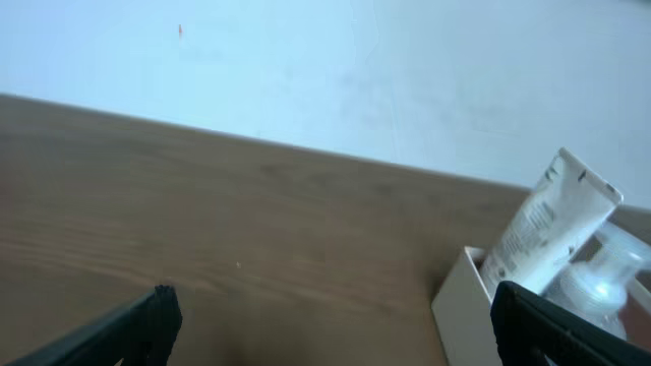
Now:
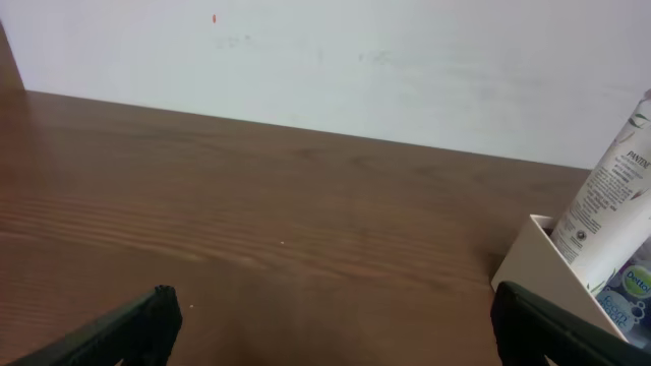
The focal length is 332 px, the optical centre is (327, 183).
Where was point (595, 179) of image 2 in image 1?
[516, 223]
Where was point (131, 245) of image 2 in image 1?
[86, 269]
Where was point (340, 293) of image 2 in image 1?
[291, 317]
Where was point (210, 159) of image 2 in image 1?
[171, 174]
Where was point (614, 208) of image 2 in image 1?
[527, 252]
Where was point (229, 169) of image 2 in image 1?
[190, 185]
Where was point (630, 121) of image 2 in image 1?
[546, 174]
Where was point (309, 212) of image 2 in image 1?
[268, 233]
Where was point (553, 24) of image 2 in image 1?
[503, 58]
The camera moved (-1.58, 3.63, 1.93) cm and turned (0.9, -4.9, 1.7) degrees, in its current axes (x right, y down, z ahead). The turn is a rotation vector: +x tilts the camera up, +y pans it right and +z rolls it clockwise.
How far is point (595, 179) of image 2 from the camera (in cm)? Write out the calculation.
Match in image 1: (516, 223)
Lens distortion: small
Without the rotation = (516, 223) rotated by (-0.9, 4.9, -1.7) degrees = (557, 224)
Shift in y = 224 - 179 = 45 px
Pixels from centre = 224 - 183 = 41 px
Depth = (focal length * move down - pixels from centre * move ahead) / shift = (332 * 3.63 - 41 * 1.93) / 45 = (1205.16 - 79.13) / 45 = 1126.03 / 45 = 25.0 cm
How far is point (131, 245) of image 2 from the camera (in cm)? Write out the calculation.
Match in image 1: (86, 269)
Lens distortion: small
Without the rotation = (86, 269) rotated by (-0.9, 4.9, -1.7) degrees = (129, 276)
Shift in y = 276 - 245 = 31 px
Pixels from centre = 276 - 183 = 93 px
Depth = (focal length * move down - pixels from centre * move ahead) / shift = (332 * 3.63 - 93 * 1.93) / 31 = (1205.16 - 179.49) / 31 = 1025.67 / 31 = 33.1 cm
